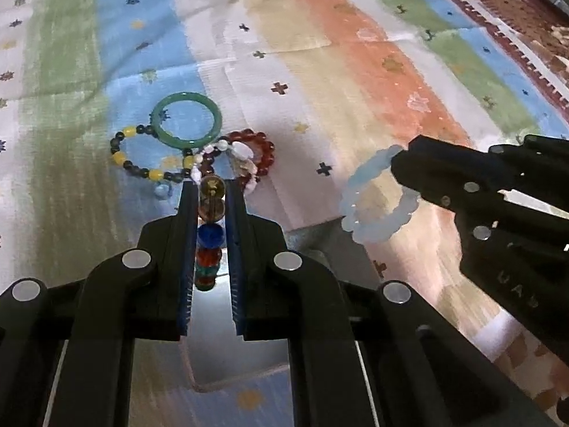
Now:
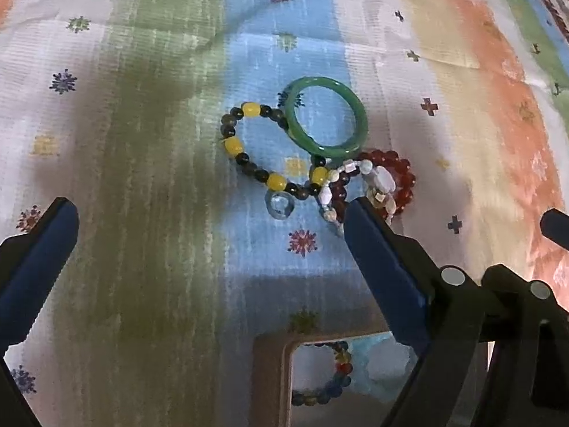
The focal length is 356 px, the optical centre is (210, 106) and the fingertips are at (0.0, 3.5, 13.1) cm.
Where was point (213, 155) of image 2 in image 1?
[107, 169]
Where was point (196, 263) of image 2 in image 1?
[108, 243]
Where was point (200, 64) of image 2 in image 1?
[88, 110]
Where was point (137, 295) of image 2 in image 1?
[70, 275]
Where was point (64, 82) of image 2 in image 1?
out of view
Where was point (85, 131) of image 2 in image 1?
[17, 175]
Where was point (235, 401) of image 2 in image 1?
[165, 345]
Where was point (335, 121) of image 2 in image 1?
[196, 122]
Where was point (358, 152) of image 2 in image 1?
[218, 137]
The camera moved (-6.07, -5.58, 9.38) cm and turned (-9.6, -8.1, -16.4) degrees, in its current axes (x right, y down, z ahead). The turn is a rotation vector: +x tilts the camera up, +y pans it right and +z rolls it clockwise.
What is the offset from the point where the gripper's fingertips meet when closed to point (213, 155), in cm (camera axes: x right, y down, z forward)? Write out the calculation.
Same point in image 1: (107, 169)
Lens distortion: small
Corrected for the turn = (107, 169) rotated by (9.6, 8.1, 16.4) degrees = (155, 85)
Parallax in y = 85 - 155 = -70 px
Pixels from centre = 85 - 106 = -21 px
Depth = (focal length × move down - pixels from centre × move ahead) / parallax = (356 × (-5.58) - (-21) × 9.38) / (-70) = (-1986.48 - (-196.98)) / (-70) = -1789.5 / (-70) = 25.6 cm
Right of the camera = (x - centre x) × depth / focal length = (213 - 210) × 25.6 / 356 = 0.2 cm
Down from the camera = (y - centre y) × depth / focal length = (155 - 106) × 25.6 / 356 = 3.5 cm
Offset = (right, down, depth) - fingertips = (0.2, 3.5, 25.6) - (0.0, 3.5, 13.1) = (0.2, 0.0, 12.5) cm
Between the fingers? no
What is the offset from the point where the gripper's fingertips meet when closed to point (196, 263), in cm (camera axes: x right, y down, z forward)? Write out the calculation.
Same point in image 1: (108, 243)
Lens distortion: noticeable, but triangulation still works here
Corrected for the turn = (108, 243) rotated by (9.6, 8.1, 16.4) degrees = (140, 151)
Parallax in y = 151 - 263 = -112 px
Pixels from centre = 151 - 106 = 45 px
Depth = (focal length × move down - pixels from centre × move ahead) / parallax = (356 × (-5.58) - 45 × 9.38) / (-112) = (-1986.48 - 422.1) / (-112) = -2408.58 / (-112) = 21.5 cm
Right of the camera ≈ -0.9 cm
Down from the camera ≈ 10.2 cm
Offset = (right, down, depth) - fingertips = (-0.9, 10.2, 21.5) - (0.0, 3.5, 13.1) = (-0.9, 6.7, 8.4) cm
Between the fingers? no
